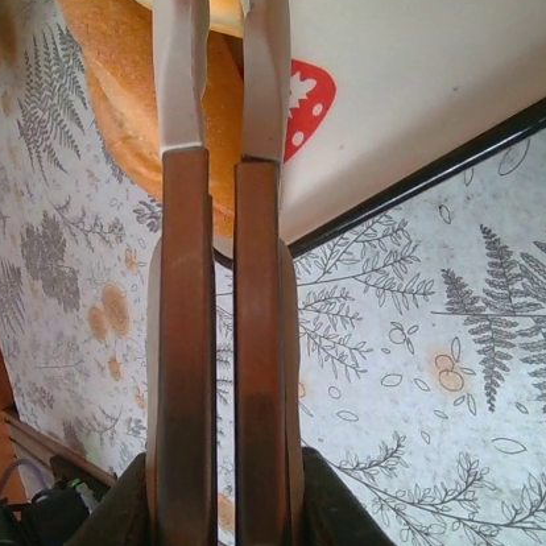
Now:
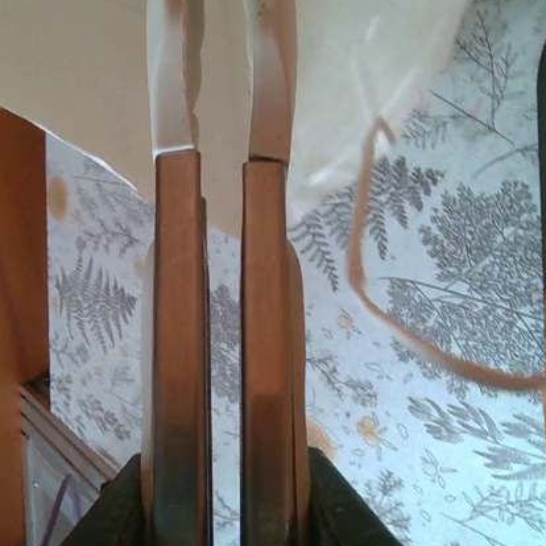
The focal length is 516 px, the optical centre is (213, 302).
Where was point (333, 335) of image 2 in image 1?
[91, 199]
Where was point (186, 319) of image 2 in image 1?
moved
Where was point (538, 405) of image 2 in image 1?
hidden
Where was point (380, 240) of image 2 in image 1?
[80, 98]
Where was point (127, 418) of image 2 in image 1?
[49, 386]
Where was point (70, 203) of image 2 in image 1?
out of view
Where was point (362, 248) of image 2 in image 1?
[77, 113]
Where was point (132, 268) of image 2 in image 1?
[11, 245]
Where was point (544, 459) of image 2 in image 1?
hidden
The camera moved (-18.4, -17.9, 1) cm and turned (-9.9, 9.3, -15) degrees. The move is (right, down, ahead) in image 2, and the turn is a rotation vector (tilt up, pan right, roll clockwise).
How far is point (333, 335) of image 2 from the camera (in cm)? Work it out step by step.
Same point in image 1: (91, 199)
Lens distortion: small
Without the rotation = (91, 199) rotated by (9.9, -9.3, 15) degrees = (36, 51)
Disparity in x = 36 - 333 = -297 px
Pixels from centre = 36 - 213 = -177 px
Depth = (focal length × move right - pixels from centre × move ahead) / disparity = (516 × (-18.4) - (-177) × 1) / (-297) = (-9494.4 - (-177)) / (-297) = -9317.4 / (-297) = 31.4 cm
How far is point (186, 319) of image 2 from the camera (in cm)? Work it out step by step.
Same point in image 1: it moved, so can't triangulate
Depth by eye ≈ 7.8 cm
